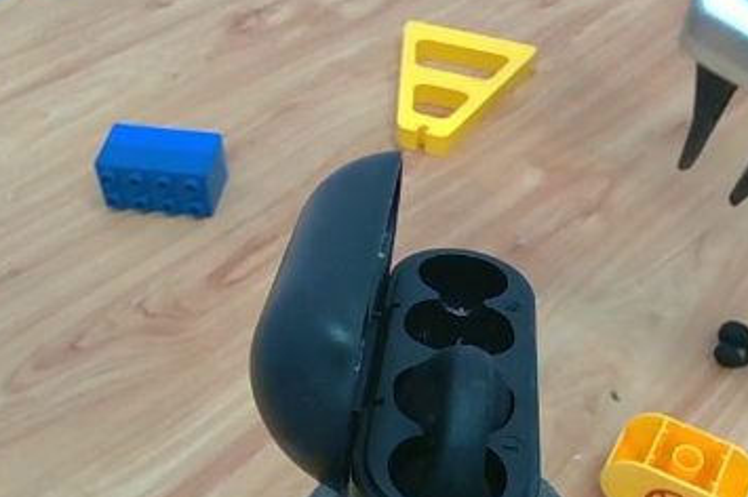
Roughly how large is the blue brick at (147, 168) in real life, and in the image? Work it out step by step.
Actual span: about 7.1 cm
Opposite edges: (95, 164), (225, 176)
Span in the image = sqrt((225 - 95)^2 + (176 - 164)^2) = 131 px
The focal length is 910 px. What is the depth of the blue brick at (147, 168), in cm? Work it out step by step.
Distance from the camera = focal length * actual span / span in the image = 910 * 7.1 / 131 = 49.3 cm
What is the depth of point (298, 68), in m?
0.63
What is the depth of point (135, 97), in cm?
59.8
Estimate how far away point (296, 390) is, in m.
0.10
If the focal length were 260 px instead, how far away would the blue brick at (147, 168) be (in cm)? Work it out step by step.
Distance from the camera = focal length * actual span / span in the image = 260 * 7.1 / 131 = 14.1 cm
